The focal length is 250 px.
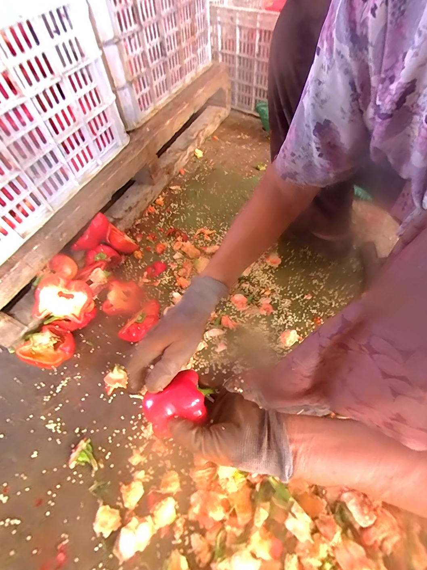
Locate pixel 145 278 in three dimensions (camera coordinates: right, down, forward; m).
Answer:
(-0.165, -0.016, 0.592)

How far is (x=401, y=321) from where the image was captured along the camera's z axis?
11.1 cm

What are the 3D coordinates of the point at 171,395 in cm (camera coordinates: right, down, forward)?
(-5.1, 13.6, 30.1)

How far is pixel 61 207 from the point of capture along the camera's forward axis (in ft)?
1.660

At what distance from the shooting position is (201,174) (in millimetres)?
819

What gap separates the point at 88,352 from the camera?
0.517 meters

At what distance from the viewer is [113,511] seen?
0.372m

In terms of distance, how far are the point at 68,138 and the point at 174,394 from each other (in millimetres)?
519

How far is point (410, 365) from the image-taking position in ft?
0.371

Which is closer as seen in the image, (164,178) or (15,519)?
(15,519)

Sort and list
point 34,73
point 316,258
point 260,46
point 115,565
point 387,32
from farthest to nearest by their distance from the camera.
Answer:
point 260,46 > point 316,258 > point 34,73 > point 115,565 > point 387,32

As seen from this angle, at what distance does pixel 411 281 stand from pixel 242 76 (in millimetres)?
1145

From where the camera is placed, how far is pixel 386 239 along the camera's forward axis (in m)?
0.636

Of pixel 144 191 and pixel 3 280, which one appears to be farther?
pixel 144 191

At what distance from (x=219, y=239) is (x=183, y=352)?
1.346 feet

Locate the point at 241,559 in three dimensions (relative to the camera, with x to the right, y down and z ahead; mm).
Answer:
(36, 352, 316)

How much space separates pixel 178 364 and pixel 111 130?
22.66 inches

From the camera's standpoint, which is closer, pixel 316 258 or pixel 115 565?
pixel 115 565

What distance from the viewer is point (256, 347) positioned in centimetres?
50.0

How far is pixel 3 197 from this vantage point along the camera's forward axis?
16.12 inches

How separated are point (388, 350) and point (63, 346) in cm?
53.6

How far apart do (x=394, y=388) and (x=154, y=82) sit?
33.31 inches

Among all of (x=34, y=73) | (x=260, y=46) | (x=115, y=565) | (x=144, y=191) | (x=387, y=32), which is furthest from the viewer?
(x=260, y=46)
